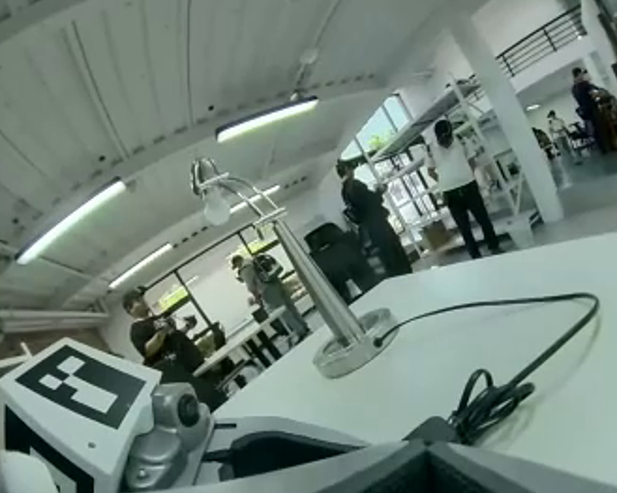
**Question:** Depth estimate for the spot at pixel 374,439, please.
Options: 43 cm | 21 cm | 10 cm | 5 cm
**Answer:** 21 cm

**Question:** Is the spot at pixel 484,291 further back in the scene than the spot at pixel 214,167?
Options: No | Yes
**Answer:** No

**Question:** i need the depth for the spot at pixel 417,313
Options: 5 cm | 41 cm | 20 cm | 10 cm
**Answer:** 41 cm

**Question:** How far away from the viewer does the spot at pixel 167,255 sit?
Options: 333 cm | 1526 cm | 554 cm | 919 cm
**Answer:** 554 cm

